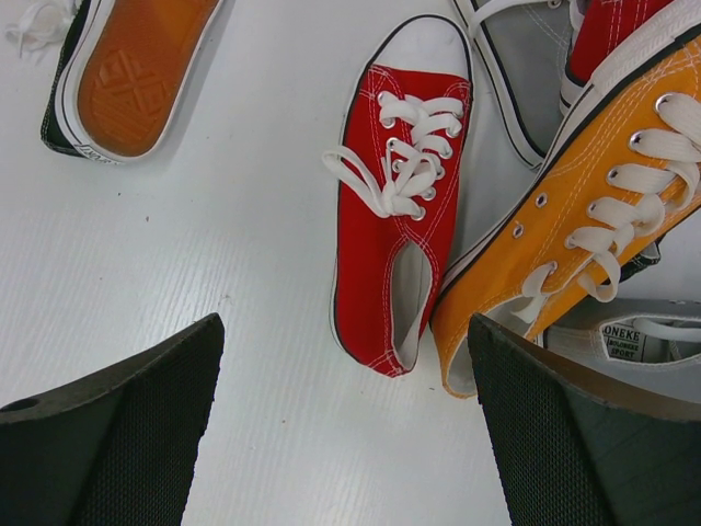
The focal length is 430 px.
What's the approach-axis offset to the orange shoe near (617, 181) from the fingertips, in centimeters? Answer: About 7.1 centimeters.
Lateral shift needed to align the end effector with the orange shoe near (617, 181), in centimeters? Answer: 12.4 centimeters right to line up with the orange shoe near (617, 181).
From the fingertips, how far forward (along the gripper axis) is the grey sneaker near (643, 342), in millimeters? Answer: Estimated 71 millimeters.
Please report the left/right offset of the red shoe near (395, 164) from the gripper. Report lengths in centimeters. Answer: Should be 3.5 centimeters right.
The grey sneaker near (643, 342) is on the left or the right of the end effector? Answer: Going by the photo, right.
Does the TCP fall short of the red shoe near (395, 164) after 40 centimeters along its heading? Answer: no
